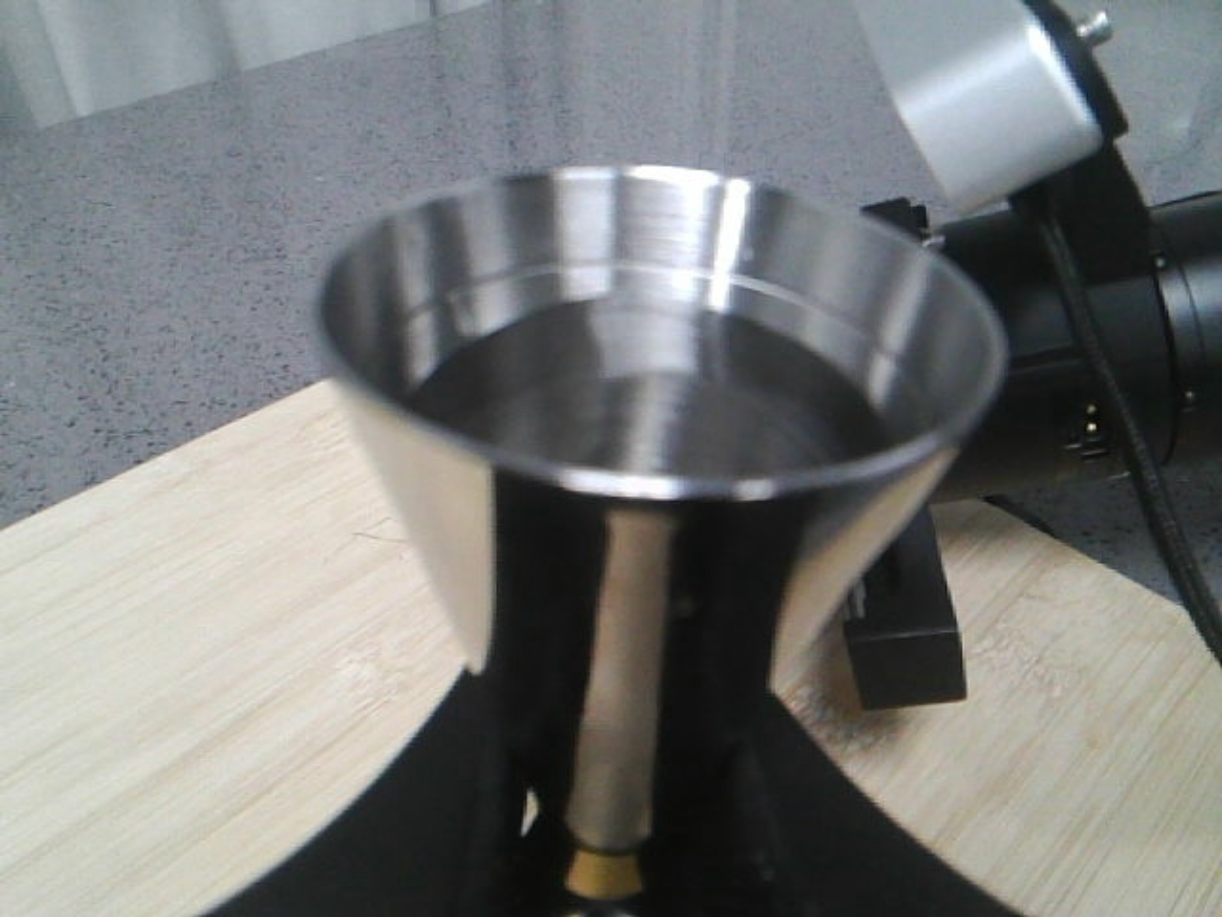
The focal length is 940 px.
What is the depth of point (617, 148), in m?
0.487
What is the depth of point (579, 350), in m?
0.096
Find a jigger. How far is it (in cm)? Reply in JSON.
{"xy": [655, 400], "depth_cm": 9.8}
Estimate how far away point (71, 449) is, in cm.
30.6
